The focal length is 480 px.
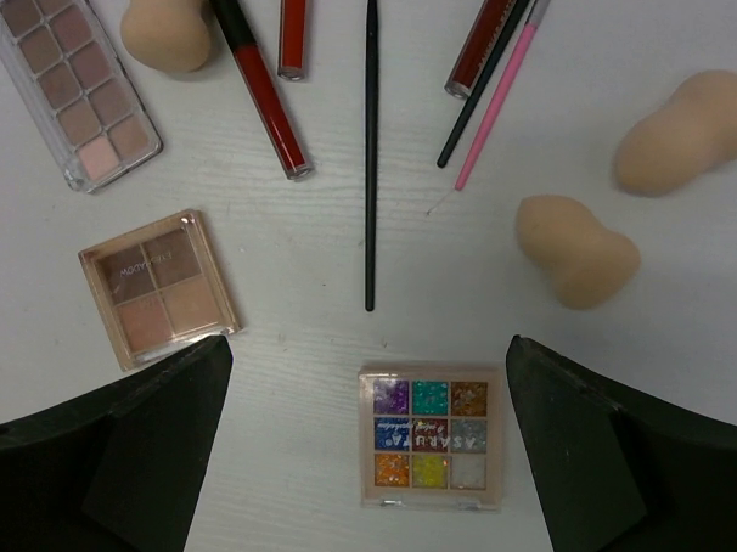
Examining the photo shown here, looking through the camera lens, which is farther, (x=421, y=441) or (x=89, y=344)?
(x=89, y=344)

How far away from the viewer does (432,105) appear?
0.749 feet

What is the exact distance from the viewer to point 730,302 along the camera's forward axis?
0.724ft

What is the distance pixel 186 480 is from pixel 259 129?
174mm

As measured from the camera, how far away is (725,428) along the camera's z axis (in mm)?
77

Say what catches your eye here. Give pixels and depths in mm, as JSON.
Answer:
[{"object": "black brush", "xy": [371, 148], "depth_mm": 231}, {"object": "glitter palette", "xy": [434, 434], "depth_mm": 238}, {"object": "pink brush", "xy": [498, 106], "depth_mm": 224}]

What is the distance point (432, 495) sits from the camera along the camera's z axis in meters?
0.243

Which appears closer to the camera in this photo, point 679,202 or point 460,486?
point 679,202

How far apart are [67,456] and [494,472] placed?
21.0 centimetres

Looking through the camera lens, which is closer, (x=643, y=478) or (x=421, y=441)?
(x=643, y=478)

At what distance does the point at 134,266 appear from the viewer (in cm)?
24.7

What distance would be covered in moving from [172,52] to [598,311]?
0.759 feet

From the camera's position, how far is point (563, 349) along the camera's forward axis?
231 millimetres

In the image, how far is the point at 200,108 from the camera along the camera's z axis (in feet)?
0.790

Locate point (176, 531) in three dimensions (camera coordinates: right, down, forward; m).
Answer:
(-0.044, 0.059, 0.109)

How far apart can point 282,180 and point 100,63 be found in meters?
0.112

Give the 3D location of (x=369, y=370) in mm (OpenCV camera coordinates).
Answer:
(0, 47, 241)

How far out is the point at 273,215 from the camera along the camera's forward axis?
0.791 feet
